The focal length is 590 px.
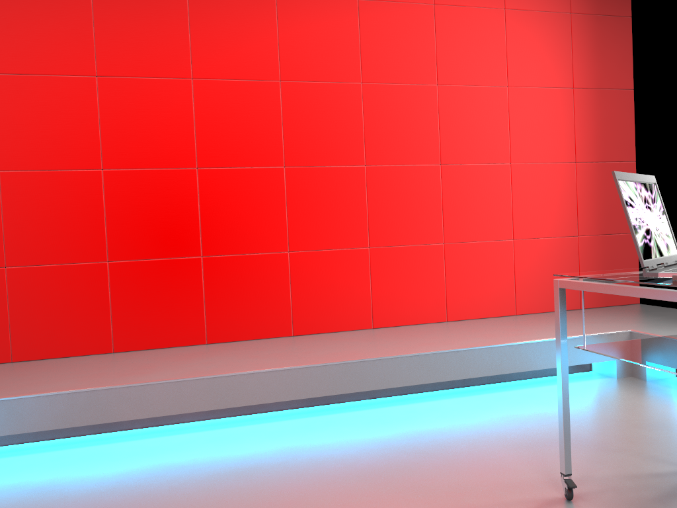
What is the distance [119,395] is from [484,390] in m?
1.77

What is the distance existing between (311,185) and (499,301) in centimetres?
146

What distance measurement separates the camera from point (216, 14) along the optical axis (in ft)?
10.9

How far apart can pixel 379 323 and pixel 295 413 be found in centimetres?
100

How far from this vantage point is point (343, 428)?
100 inches

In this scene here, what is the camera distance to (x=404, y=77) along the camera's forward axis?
3628 millimetres

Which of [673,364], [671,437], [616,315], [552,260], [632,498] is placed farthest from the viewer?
[552,260]

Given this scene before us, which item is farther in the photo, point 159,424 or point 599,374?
point 599,374

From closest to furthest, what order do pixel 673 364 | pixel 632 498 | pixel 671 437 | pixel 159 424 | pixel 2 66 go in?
pixel 673 364 → pixel 632 498 → pixel 671 437 → pixel 159 424 → pixel 2 66

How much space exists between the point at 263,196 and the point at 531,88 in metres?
1.92

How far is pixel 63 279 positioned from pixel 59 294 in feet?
0.27

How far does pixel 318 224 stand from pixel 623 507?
7.27 ft

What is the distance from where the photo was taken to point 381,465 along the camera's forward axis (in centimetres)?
212

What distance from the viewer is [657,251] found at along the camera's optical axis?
1.61m

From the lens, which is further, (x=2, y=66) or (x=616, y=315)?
(x=616, y=315)

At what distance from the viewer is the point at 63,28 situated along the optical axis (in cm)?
310

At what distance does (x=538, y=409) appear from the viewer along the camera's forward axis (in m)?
2.68

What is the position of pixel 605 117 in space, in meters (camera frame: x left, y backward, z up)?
(-1.84, -4.03, 0.94)

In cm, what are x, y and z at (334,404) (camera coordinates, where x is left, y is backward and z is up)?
(2, -291, -75)

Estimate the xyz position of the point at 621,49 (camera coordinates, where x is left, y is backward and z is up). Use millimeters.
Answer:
(-1959, -4055, 1411)

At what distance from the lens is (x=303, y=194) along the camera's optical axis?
3.47 meters

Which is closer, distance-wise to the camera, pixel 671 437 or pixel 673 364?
pixel 673 364

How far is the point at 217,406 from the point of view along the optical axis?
8.44ft
